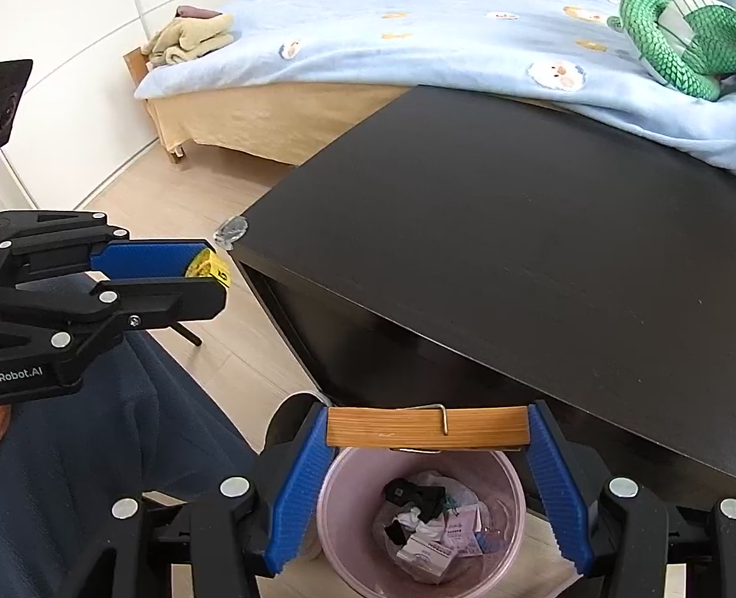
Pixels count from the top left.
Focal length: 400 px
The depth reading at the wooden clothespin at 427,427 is 110 mm.
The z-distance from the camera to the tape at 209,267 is 161 mm.
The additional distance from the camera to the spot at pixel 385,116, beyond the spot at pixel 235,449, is 111 mm.
